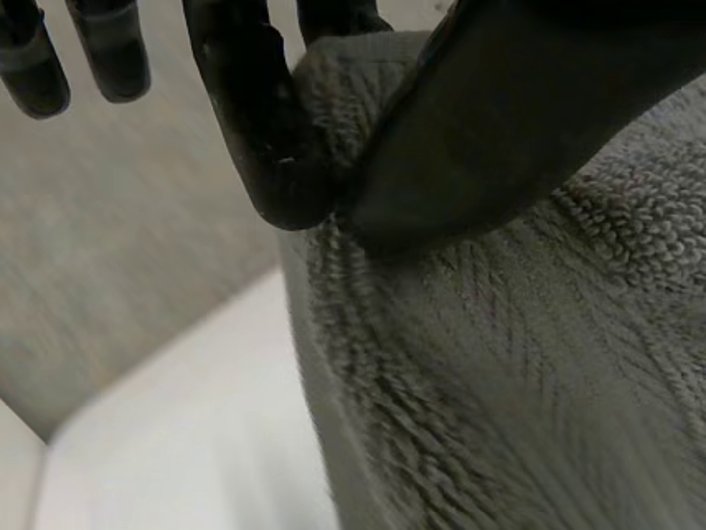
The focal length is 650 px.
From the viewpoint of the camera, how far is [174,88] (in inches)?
23.42

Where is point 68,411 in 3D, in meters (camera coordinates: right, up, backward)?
(-0.290, -0.149, -0.638)

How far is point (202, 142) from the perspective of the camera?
61.6 centimetres

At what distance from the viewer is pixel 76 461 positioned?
54.9 centimetres

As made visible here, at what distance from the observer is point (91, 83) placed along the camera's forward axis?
0.57 meters

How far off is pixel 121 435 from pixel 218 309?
0.17m

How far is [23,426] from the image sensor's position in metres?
0.61

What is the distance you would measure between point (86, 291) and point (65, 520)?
22.5 centimetres

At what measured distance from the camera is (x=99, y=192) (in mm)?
597

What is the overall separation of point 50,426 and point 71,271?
6.40 inches

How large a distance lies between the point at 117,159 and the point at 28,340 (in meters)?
0.20

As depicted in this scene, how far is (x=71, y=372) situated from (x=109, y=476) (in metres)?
0.17

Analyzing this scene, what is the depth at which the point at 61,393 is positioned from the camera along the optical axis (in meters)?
0.63

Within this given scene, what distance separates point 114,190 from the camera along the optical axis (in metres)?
0.60

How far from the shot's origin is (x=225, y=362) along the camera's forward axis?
55.6 centimetres

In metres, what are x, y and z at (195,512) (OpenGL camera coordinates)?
(-0.100, -0.157, -0.401)

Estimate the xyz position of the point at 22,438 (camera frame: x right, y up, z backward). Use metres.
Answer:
(-0.313, -0.164, -0.589)

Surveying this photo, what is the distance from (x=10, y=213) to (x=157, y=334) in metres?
0.18
